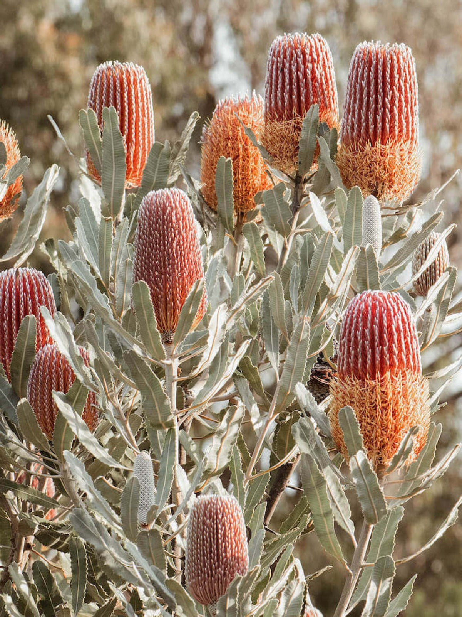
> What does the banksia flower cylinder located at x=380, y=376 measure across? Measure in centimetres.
6.1 centimetres.
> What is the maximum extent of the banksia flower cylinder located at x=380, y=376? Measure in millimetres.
118 millimetres.
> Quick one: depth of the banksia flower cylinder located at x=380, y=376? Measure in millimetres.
921 millimetres.
